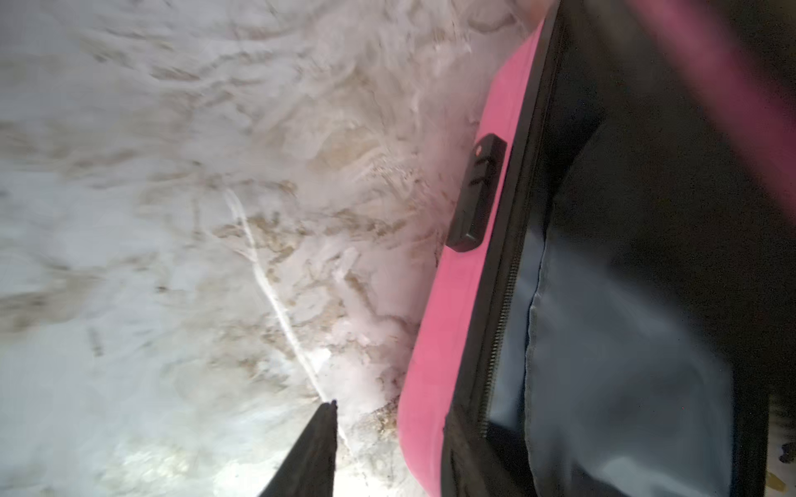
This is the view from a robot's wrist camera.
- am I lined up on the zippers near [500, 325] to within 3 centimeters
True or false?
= False
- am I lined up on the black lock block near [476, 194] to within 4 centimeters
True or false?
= False
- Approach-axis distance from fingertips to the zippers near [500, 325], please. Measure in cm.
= 5.0
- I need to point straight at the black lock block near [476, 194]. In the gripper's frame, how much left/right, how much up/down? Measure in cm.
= right: 5.3, up: 4.1
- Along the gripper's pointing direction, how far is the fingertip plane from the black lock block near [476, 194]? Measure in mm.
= 113
